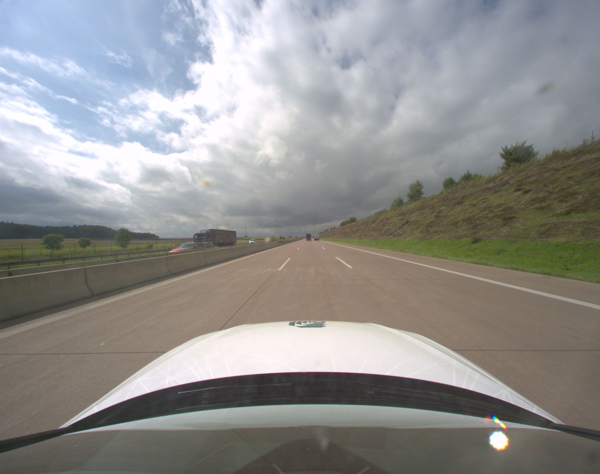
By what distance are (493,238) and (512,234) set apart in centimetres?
123

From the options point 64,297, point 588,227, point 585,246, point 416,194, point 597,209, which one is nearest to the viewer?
point 64,297

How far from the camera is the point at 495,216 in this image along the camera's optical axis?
20.1 meters

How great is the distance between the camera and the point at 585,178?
53.6 feet

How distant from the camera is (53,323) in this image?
13.6ft

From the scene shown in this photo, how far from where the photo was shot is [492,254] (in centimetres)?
1514

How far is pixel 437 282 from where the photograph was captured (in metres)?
7.35

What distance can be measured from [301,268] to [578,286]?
9219 mm

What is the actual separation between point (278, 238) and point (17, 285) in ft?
141

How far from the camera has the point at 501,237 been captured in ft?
54.8

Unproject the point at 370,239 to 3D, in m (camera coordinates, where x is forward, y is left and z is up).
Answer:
(49.64, -14.76, -0.78)

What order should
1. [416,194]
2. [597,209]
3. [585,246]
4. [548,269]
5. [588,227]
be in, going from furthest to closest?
1. [416,194]
2. [597,209]
3. [588,227]
4. [585,246]
5. [548,269]

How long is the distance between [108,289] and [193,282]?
229 centimetres

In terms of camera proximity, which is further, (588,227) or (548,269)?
(588,227)

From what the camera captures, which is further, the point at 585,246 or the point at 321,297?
the point at 585,246

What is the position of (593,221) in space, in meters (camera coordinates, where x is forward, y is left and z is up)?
(12.14, -15.66, 0.76)

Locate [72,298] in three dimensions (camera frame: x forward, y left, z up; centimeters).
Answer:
(565, 583, -157)

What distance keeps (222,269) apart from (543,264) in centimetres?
1611

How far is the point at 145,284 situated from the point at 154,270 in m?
1.33

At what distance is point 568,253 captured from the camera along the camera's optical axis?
11475 mm

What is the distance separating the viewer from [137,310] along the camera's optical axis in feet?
16.2

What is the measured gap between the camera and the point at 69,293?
18.6 feet

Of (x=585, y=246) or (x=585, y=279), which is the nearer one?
(x=585, y=279)
